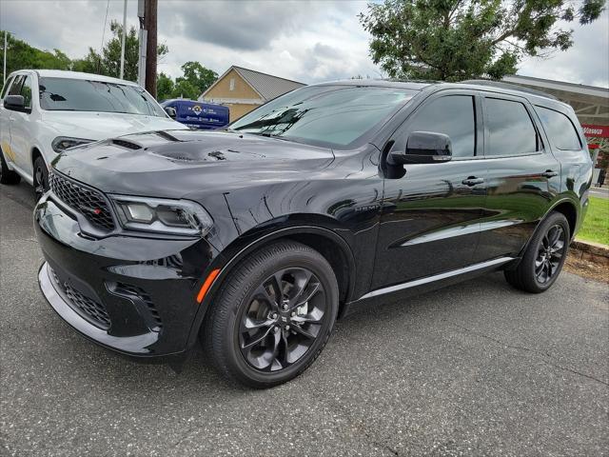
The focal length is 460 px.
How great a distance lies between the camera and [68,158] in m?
2.52

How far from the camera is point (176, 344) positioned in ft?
6.61

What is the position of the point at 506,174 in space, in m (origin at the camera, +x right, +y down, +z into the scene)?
(1.52, -0.40, 3.44)

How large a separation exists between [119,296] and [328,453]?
3.69ft

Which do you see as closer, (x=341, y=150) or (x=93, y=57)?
(x=341, y=150)

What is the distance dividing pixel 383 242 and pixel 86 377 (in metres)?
1.73

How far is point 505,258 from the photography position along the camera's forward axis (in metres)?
3.80

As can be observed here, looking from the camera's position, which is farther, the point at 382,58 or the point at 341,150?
the point at 382,58

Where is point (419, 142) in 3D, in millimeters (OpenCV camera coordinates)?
(631, -474, 2521)

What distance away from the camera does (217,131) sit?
10.3 ft

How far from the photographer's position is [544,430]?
2.28 meters

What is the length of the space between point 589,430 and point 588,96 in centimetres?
2596

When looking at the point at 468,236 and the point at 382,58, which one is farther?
the point at 382,58

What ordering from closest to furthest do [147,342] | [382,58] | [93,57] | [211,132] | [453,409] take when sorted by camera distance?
[147,342]
[453,409]
[211,132]
[382,58]
[93,57]

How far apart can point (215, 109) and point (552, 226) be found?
17.3m

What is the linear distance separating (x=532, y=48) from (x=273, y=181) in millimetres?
11506

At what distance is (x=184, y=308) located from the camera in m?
1.97

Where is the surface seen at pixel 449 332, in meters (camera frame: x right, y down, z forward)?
(1.04, 0.75, 3.29)

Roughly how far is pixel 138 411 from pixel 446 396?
1.58m

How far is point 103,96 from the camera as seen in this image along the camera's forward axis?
602cm

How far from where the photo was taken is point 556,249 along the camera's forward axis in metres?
4.38

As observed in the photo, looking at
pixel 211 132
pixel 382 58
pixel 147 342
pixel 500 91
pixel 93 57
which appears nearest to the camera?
pixel 147 342

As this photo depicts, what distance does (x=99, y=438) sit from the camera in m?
1.92
